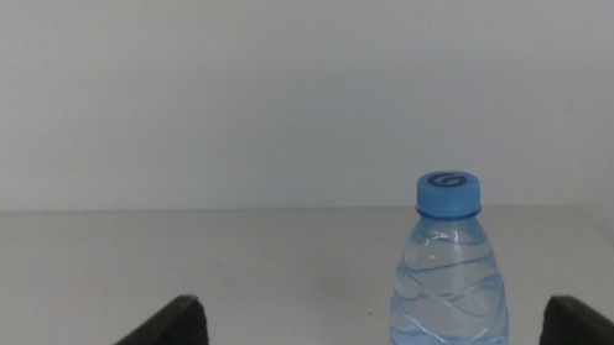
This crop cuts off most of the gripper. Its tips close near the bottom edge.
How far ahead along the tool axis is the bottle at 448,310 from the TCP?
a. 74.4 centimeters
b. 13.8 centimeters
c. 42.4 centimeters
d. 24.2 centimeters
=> b
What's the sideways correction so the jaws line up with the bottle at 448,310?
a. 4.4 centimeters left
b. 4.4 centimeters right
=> b
